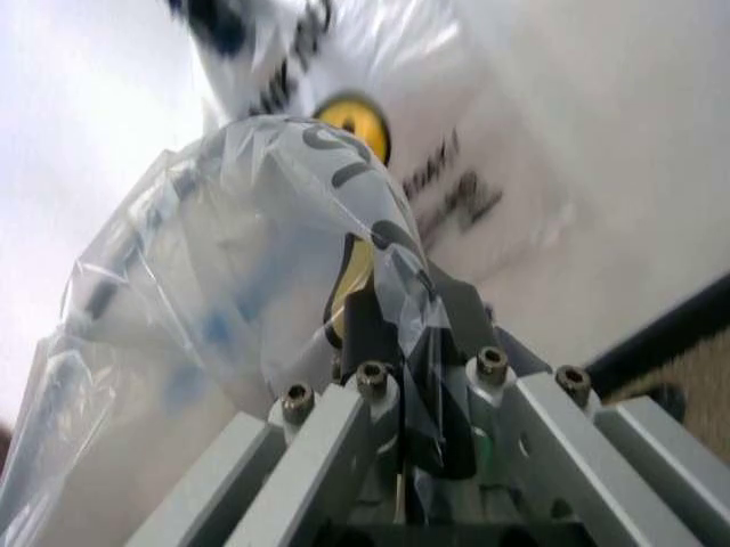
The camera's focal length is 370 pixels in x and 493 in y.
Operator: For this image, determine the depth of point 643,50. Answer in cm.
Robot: ~31.8 centimeters
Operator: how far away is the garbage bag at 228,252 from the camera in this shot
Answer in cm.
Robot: ~17.0 centimeters
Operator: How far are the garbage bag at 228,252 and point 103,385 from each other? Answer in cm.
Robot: ~8.6 centimeters
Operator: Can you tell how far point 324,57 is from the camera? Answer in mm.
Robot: ~341 millimeters
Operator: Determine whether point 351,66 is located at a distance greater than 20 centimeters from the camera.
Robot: yes
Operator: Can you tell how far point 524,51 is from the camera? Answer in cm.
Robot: ~33.0 centimeters
